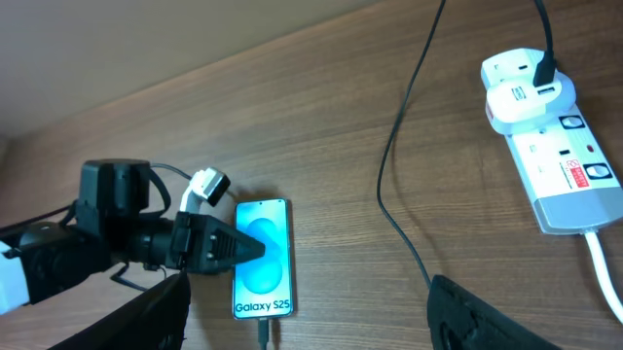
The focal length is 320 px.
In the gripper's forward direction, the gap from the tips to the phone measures 22.5 centimeters.
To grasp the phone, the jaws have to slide left.
